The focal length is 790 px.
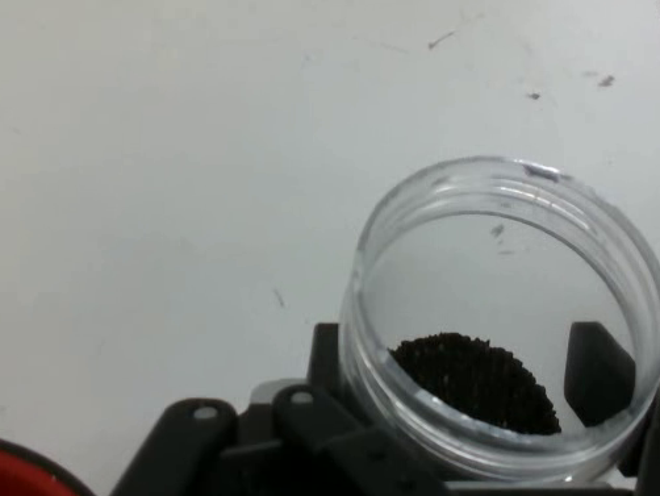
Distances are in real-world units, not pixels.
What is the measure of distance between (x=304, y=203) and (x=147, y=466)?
0.933 feet

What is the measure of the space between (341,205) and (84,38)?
19.5cm

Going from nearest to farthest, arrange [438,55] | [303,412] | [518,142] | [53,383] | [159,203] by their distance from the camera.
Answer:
[303,412]
[53,383]
[159,203]
[518,142]
[438,55]

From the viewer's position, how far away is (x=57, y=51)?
1.528 ft

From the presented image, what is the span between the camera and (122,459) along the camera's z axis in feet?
1.028

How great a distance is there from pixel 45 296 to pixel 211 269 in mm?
74

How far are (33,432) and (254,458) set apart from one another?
21.6cm

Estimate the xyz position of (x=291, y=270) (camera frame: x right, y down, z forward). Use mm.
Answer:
(-18, 11, 375)

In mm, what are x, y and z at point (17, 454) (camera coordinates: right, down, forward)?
(-98, 65, 250)

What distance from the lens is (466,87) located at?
0.463 metres

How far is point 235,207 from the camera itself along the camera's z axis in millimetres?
398

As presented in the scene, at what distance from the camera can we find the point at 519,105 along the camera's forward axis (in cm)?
45.4

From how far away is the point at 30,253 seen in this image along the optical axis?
374 millimetres

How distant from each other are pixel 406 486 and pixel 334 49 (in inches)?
15.77

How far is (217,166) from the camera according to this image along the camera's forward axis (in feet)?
1.360

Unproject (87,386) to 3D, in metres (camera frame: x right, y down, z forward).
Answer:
(-0.101, 0.058, 0.333)

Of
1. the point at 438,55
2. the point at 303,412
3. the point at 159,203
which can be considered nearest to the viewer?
the point at 303,412

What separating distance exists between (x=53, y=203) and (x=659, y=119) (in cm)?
33.0

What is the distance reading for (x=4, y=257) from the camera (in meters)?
0.372

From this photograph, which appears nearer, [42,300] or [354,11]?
[42,300]

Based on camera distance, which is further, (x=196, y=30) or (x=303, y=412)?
(x=196, y=30)

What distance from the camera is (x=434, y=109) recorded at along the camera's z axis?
449mm

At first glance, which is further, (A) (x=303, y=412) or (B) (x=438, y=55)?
(B) (x=438, y=55)
